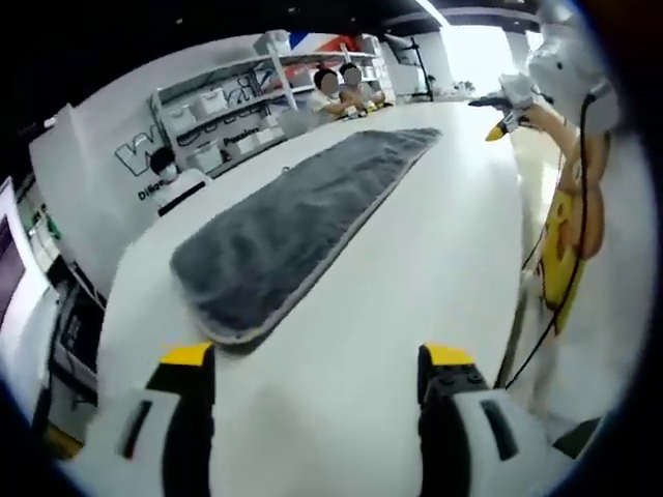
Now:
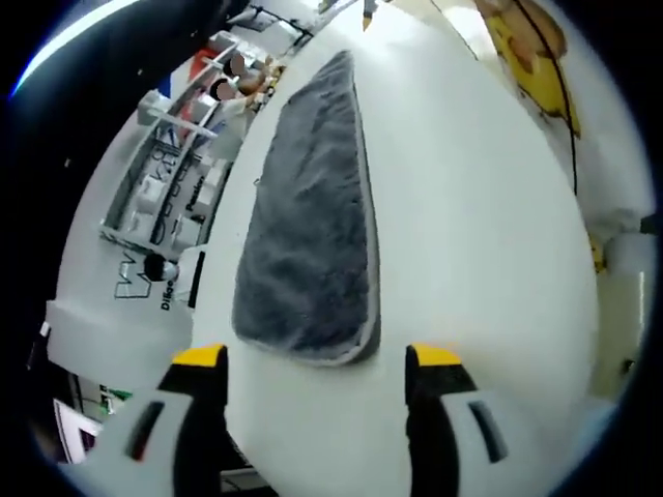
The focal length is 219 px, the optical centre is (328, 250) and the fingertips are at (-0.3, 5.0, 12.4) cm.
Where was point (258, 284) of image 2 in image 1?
[216, 241]
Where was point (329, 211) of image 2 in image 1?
[306, 233]
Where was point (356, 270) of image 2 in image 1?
[283, 288]
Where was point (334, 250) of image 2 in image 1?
[283, 261]
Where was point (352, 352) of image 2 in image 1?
[230, 340]
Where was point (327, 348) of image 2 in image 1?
[217, 323]
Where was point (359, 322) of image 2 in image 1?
[252, 324]
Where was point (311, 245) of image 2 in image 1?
[273, 245]
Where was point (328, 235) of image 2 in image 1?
[290, 248]
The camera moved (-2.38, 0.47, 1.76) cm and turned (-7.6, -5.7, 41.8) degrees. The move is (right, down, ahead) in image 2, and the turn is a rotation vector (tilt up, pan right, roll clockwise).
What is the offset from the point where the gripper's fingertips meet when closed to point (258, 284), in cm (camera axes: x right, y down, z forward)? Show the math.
Match in image 1: (216, 241)
Lens distortion: small
With the camera's turn undone = (216, 241) rotated by (7.6, 5.7, -41.8) degrees = (253, 281)
Parallax in x = 253 - 258 = -5 px, too small to triangulate
Estimated depth ≈ 32.9 cm
Right of the camera ≈ -10.9 cm
Down from the camera ≈ 5.3 cm
Offset = (right, down, depth) - fingertips = (-10.9, 5.3, 32.9) - (-0.3, 5.0, 12.4) = (-10.6, 0.3, 20.5) cm
Would closing now pinch that exact spot? no
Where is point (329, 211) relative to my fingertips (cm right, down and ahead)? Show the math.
Match in image 1: (306, 233)
Lens distortion: small
With the camera's turn undone = (306, 233) rotated by (7.6, 5.7, -41.8) degrees = (310, 218)
Parallax in x = 310 - 329 = -19 px
Pixels from centre = 310 - 328 = -18 px
Depth = (focal length * move right - pixels from centre * move ahead) / parallax = (219 * (-2.38) - (-18) * 1.76) / (-19) = (-521.22 - (-31.68)) / (-19) = -489.54 / (-19) = 25.8 cm
Right of the camera = (x - centre x) * depth / focal length = (329 - 328) * 25.8 / 219 = 0.1 cm
Down from the camera = (y - centre y) * depth / focal length = (211 - 250) * 25.8 / 219 = -4.6 cm
Offset = (right, down, depth) - fingertips = (0.1, -4.6, 25.8) - (-0.3, 5.0, 12.4) = (0.4, -9.6, 13.4) cm
Would closing now pinch that exact spot? no
